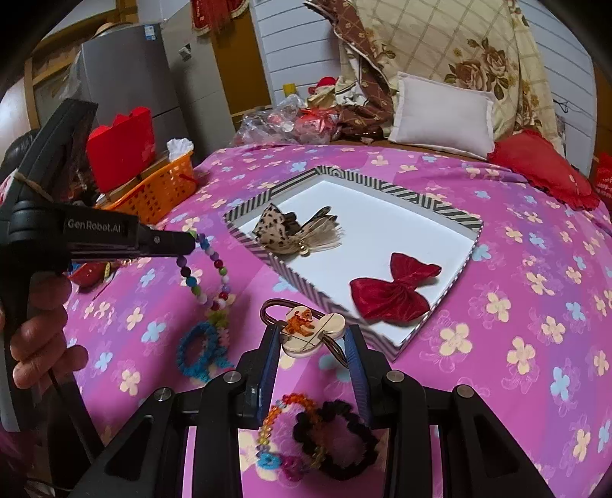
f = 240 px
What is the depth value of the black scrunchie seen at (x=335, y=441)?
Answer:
151 millimetres
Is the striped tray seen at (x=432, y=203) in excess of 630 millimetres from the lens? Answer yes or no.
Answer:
No
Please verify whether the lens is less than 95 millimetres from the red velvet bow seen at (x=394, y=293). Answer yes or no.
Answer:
No
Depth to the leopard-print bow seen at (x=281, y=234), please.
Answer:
295 millimetres
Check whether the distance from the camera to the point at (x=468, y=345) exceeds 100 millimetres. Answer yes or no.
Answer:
Yes
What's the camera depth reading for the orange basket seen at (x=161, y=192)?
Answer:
495 millimetres
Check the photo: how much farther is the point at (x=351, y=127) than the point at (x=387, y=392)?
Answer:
690 millimetres
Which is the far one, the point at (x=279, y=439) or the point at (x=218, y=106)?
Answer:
The point at (x=218, y=106)
